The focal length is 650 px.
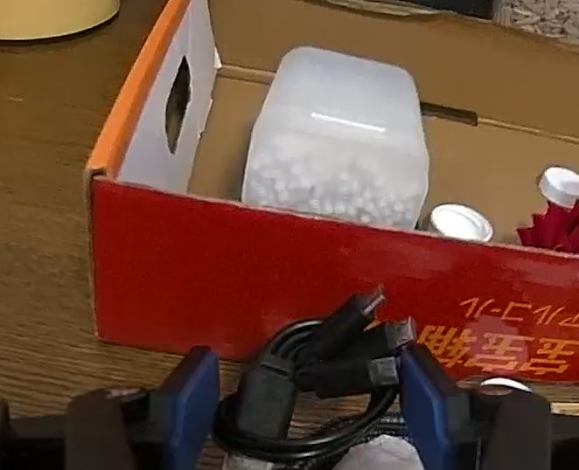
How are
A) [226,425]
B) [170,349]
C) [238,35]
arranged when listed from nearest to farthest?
1. [226,425]
2. [170,349]
3. [238,35]

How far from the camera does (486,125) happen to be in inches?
16.20

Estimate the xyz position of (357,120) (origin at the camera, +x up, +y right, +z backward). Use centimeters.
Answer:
(4.1, 2.4, -23.1)

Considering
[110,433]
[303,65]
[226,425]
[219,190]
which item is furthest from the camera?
[219,190]

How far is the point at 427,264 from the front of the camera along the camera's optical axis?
19.1 cm

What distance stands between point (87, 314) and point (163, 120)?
0.274ft

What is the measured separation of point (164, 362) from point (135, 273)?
4.1cm

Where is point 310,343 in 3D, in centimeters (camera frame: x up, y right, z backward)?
(-2.8, 0.5, -16.6)

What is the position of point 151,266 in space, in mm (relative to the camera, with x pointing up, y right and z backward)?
(-10, -42, -195)

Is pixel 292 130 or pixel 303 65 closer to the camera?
pixel 292 130

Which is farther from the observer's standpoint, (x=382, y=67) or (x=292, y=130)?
(x=382, y=67)

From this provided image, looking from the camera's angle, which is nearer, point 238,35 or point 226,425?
point 226,425

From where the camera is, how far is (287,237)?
18.5cm

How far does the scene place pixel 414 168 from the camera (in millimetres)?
236

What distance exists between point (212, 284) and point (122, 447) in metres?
0.115

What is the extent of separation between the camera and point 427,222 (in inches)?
12.35

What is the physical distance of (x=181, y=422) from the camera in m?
0.108

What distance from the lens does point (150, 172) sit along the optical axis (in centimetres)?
23.1

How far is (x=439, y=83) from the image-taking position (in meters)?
0.398

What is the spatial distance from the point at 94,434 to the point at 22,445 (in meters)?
0.016

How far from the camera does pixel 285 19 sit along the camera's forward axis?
0.374 metres

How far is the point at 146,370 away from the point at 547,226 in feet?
0.618
